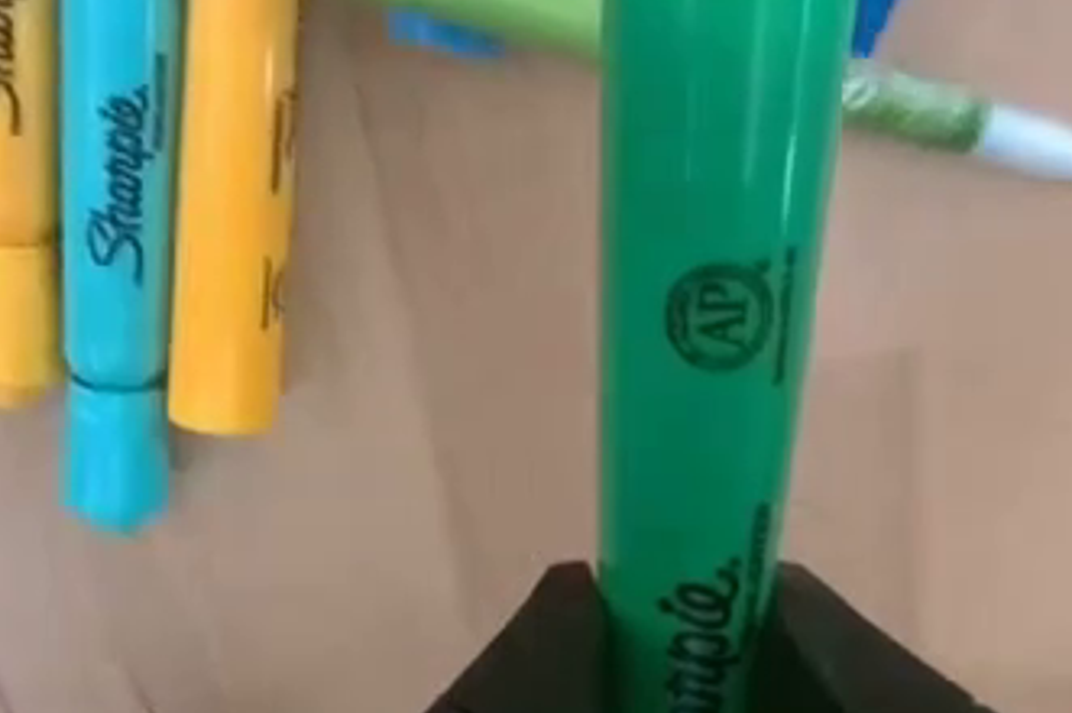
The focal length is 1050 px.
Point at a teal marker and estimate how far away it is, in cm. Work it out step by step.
Pixel: (105, 478)
Edge pixels: (63, 204), (170, 204)
Apparent size = 170 - 63 = 107 px
Actual size ≈ 1.7 cm
Depth = focal length · actual size / apparent size = 1050 · 1.7 / 107 = 16.7 cm
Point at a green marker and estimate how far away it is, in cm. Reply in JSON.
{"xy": [523, 1], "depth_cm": 15.4}
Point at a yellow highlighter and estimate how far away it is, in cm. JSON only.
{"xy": [17, 34], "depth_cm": 15.7}
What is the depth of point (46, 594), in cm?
20.9
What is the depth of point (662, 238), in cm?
7.7
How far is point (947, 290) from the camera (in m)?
0.205
